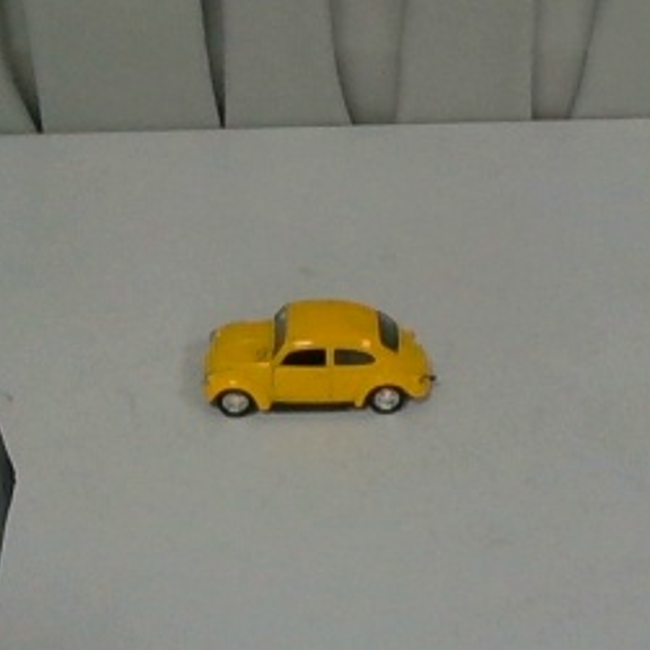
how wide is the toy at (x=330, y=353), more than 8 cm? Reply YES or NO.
NO.
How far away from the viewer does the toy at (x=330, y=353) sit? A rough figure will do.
It's roughly 46 cm from the lens.
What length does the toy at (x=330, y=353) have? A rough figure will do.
Maybe 10 cm.
